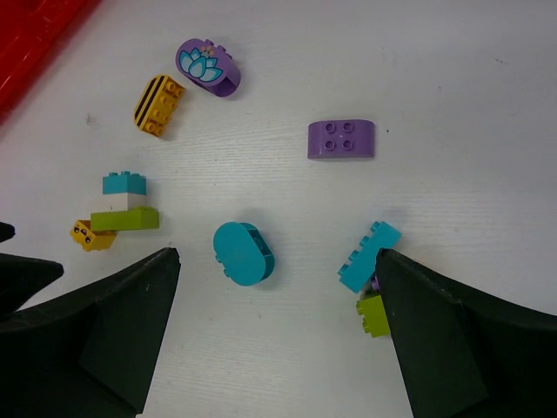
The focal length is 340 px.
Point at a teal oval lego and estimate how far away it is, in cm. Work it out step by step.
Pixel: (246, 259)
Opposite edges: (225, 223), (258, 281)
Size in pixels = sqrt((258 - 225)^2 + (281 - 223)^2) = 67 px
Real size: about 6.2 cm
Depth = focal length * real size / size in pixels = 340 * 6.2 / 67 = 31.5 cm
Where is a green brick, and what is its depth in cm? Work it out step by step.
Pixel: (140, 218)
Opposite edges: (90, 220), (159, 217)
Size in pixels = sqrt((159 - 90)^2 + (220 - 217)^2) = 69 px
Real size: about 7.1 cm
Depth = focal length * real size / size in pixels = 340 * 7.1 / 69 = 35.0 cm
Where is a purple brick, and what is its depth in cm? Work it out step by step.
Pixel: (346, 138)
Opposite edges: (308, 140), (374, 137)
Size in pixels = sqrt((374 - 308)^2 + (140 - 137)^2) = 66 px
Real size: about 5.9 cm
Depth = focal length * real size / size in pixels = 340 * 5.9 / 66 = 30.4 cm
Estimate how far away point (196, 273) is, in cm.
36.0
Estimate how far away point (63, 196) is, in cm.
41.3
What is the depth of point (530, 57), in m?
0.29
